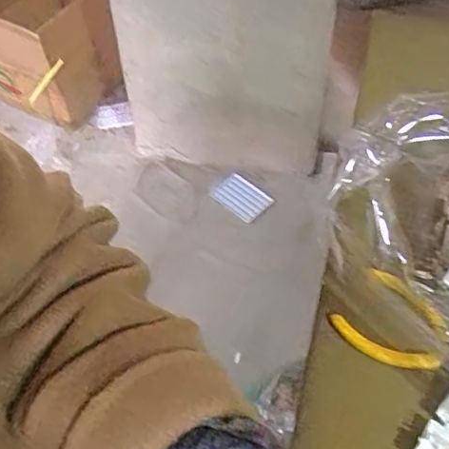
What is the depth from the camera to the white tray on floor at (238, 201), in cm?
127.1
